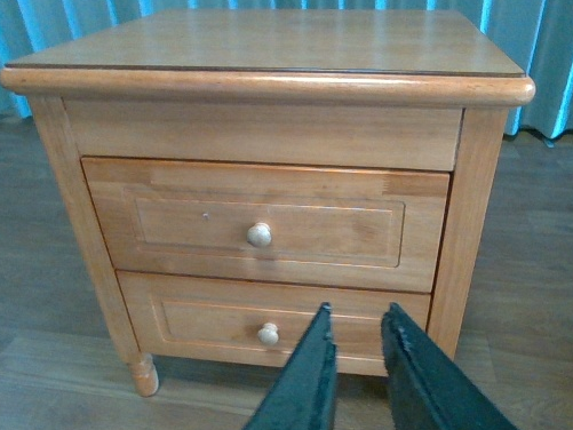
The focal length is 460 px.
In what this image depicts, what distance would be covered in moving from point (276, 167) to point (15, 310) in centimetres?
70.2

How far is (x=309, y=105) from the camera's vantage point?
408 mm

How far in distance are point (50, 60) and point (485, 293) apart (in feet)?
2.569

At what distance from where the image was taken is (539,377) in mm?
681

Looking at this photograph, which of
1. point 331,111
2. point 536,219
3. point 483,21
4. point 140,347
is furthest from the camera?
point 483,21

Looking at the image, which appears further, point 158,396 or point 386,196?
point 158,396

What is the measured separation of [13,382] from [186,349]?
336 mm

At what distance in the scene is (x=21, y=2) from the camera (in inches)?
58.80

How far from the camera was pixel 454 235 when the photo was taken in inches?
17.75

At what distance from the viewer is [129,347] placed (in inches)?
24.96

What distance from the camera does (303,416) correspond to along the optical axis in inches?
2.59

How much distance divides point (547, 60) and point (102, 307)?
139.6 cm

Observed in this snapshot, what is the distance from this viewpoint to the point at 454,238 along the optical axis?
452mm

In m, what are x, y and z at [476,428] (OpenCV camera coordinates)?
(0.027, 0.030, 0.062)

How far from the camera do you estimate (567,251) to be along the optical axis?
3.089 ft

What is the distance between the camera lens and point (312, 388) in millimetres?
72

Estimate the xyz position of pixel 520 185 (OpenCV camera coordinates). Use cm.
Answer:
(63.1, -7.9, 118.7)

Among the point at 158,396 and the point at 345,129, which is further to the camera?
the point at 158,396

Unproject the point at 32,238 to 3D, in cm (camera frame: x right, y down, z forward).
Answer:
(-59.1, 5.4, 108.9)

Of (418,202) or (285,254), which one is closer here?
(418,202)

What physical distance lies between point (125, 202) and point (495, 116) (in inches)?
14.96

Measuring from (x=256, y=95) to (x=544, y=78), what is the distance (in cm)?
130.4

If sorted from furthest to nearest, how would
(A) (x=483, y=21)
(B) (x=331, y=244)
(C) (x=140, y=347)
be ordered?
1. (A) (x=483, y=21)
2. (C) (x=140, y=347)
3. (B) (x=331, y=244)
